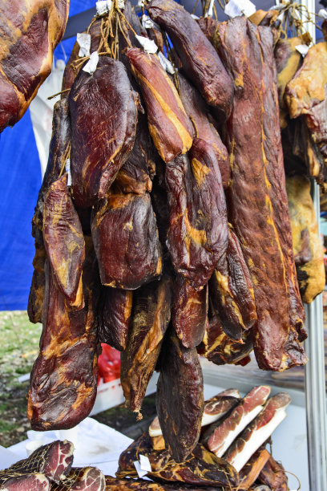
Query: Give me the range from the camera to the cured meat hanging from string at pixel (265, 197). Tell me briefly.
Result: Depth: 1040 mm.
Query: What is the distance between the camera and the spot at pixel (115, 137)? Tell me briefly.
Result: The camera is 852 mm from the spot at pixel (115, 137).
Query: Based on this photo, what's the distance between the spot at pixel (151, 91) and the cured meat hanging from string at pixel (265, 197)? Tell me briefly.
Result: Around 277 mm, point to point.
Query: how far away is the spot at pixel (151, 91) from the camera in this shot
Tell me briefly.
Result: The camera is 884 mm from the spot at pixel (151, 91).
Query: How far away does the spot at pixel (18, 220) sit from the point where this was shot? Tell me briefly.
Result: Roughly 1420 mm from the viewpoint.
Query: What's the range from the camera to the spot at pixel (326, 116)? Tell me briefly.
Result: Close to 1105 mm.
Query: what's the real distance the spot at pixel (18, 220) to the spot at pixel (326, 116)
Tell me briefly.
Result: The distance is about 706 mm.
